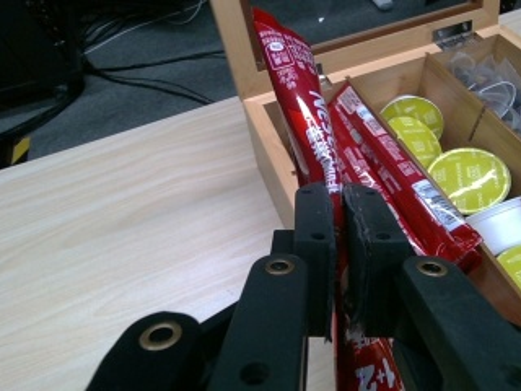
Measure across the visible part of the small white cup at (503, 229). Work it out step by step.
Actual size ≈ 2.5 cm
Edges: (493, 205), (510, 246)
Size in pixels = √((510 - 493)² + (246 - 205)²) = 44 px
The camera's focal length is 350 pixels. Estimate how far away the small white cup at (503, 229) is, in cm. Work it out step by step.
Depth = focal length · actual size / size in pixels = 350 · 2.5 / 44 = 19.9 cm
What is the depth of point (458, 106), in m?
0.259
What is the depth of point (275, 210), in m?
0.284
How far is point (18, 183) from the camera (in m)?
0.318
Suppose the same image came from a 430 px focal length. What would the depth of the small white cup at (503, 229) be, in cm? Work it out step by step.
Depth = focal length · actual size / size in pixels = 430 · 2.5 / 44 = 24.4 cm
